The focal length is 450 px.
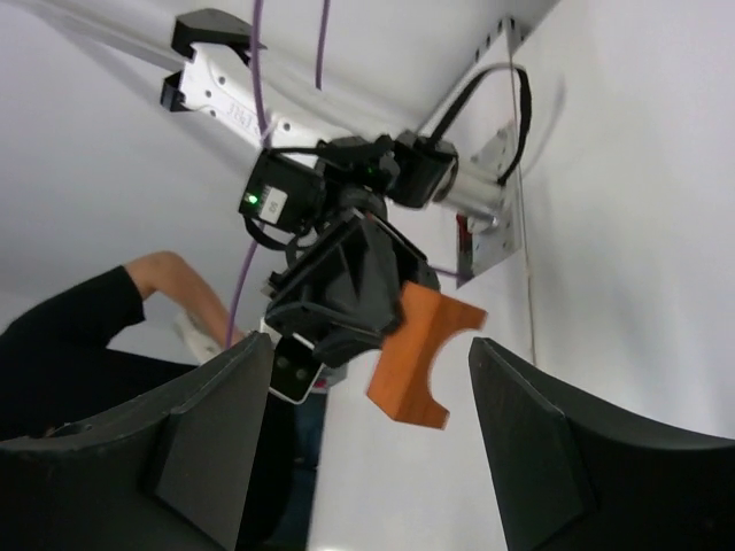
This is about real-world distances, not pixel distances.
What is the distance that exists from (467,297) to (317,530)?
55.7 centimetres

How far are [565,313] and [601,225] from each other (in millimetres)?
89

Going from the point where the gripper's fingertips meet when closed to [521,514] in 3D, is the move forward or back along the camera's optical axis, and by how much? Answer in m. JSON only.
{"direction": "back", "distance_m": 0.053}

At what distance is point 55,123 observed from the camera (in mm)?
1064

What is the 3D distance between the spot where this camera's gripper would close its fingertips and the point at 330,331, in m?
0.158

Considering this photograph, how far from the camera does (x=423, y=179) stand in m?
0.510

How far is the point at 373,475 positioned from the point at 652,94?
604 millimetres

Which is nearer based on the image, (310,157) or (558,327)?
(310,157)

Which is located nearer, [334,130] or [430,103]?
[334,130]

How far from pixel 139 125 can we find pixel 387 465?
942 millimetres

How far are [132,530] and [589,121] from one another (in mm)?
529

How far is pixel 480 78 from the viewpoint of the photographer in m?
0.483

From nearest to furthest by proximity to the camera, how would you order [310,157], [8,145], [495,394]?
[495,394] → [310,157] → [8,145]

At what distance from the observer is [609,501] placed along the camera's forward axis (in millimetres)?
61

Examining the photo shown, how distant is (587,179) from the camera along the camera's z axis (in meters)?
0.455

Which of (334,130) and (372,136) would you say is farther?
(372,136)

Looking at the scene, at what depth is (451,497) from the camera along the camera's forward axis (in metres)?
0.503

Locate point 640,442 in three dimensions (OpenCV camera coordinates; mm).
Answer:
(37, 22, 62)

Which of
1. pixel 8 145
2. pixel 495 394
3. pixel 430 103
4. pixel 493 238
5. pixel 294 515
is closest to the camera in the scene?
pixel 495 394

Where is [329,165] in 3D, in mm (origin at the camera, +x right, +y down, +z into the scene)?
(-38, -95, 371)

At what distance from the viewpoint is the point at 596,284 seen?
1.336 feet

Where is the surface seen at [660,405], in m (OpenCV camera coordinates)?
(0.206, 0.090, 0.323)

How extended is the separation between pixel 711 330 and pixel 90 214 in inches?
59.74

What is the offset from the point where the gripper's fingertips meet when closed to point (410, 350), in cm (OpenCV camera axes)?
(1.8, 0.9, 5.2)

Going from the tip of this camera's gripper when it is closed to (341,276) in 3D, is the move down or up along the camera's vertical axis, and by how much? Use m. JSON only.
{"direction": "up", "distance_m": 0.025}

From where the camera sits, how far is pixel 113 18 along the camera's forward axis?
0.817 meters

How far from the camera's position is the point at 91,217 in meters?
1.350
